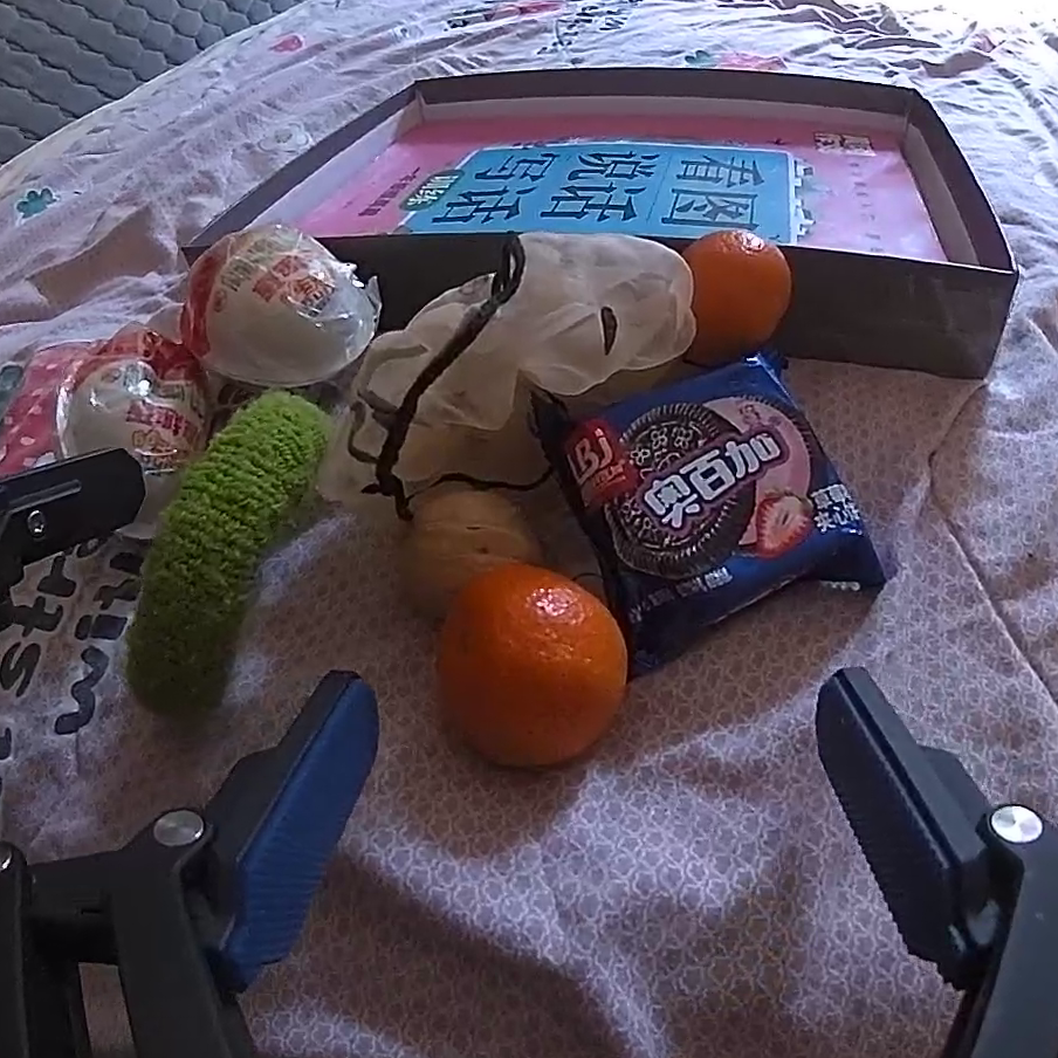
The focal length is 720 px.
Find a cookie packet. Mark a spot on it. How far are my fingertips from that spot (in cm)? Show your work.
Where the fingertips would meet: at (606, 689), depth ≈ 12.9 cm
Cookie packet: at (708, 497), depth ≈ 15.5 cm
Ahead = object depth - fingertip depth = 15.5 - 12.9 = 2.6 cm
Right of the fingertips ≈ 2.2 cm
Down from the fingertips ≈ -3.5 cm
Total distance = √(ahead² + right² + down²) = √(2.6² + 2.2² + (-3.5)²) = 4.9 cm
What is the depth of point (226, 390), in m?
0.201
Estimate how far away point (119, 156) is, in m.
0.433
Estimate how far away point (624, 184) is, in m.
0.302
